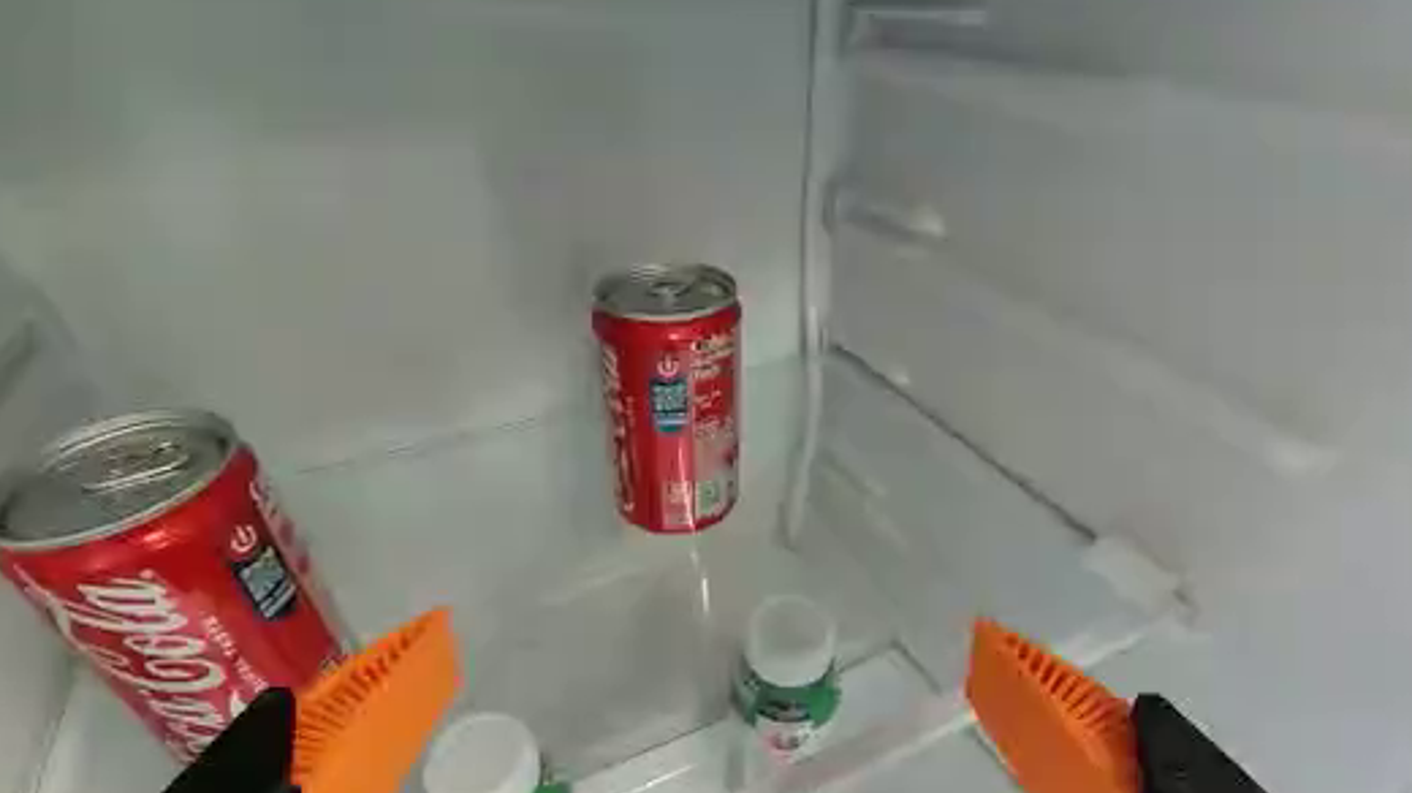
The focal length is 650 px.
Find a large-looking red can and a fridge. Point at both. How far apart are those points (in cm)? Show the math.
Large-looking red can: at (666, 321), depth ~ 22.6 cm
Fridge: at (1106, 145), depth ~ 23.2 cm
Difference in the image plane ~ 17.1 cm
Depth difference = 23.2 - 22.6 = 0.6 cm
Distance = sqrt(difference in the image plane**2 + depth difference**2) = sqrt(17.1**2 + 0.6**2) = 17.1 cm
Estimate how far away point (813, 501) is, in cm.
49.5
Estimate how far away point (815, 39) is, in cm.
33.4
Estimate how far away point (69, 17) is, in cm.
22.3
